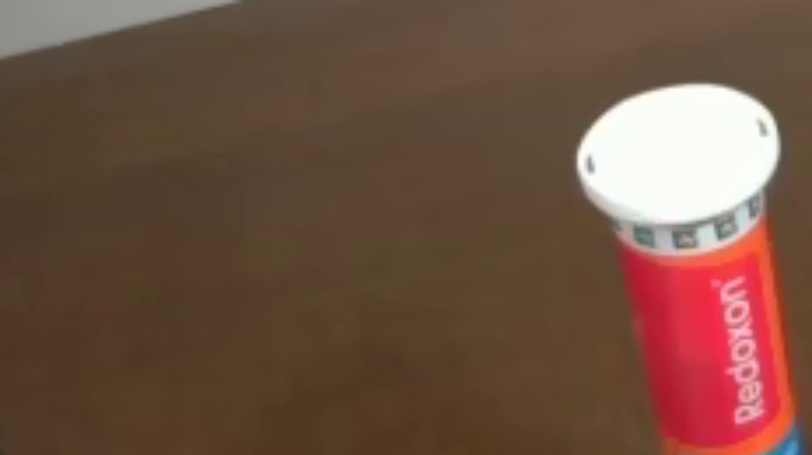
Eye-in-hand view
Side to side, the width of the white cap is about 1.3 inches.
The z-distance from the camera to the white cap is 7.2 inches.
